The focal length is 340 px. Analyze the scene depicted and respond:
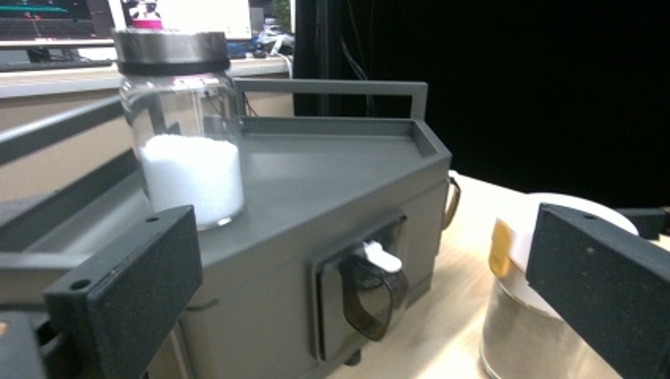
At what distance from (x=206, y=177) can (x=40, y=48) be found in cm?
190.2

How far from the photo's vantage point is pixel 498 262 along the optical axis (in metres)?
0.192

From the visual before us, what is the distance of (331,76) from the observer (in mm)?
1365

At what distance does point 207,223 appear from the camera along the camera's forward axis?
0.615 feet

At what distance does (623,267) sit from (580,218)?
1.7 centimetres

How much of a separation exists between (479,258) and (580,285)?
31.5cm

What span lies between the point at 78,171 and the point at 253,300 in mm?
1553

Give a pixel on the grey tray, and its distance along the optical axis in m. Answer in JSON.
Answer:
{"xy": [332, 182], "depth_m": 0.247}

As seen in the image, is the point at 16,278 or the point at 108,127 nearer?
the point at 16,278

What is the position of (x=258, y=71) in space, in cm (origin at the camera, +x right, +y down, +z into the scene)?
(-37.3, -57.7, 166.9)

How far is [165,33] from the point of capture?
153 mm

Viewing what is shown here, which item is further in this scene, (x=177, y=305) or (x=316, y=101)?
(x=316, y=101)

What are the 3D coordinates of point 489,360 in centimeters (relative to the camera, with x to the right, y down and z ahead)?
(10.5, 11.6, 23.1)

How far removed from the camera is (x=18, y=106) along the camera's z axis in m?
1.200

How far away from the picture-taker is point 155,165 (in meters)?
0.173

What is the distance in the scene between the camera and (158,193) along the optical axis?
17.9 centimetres

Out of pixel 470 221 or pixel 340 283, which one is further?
pixel 470 221

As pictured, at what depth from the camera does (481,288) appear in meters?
0.327
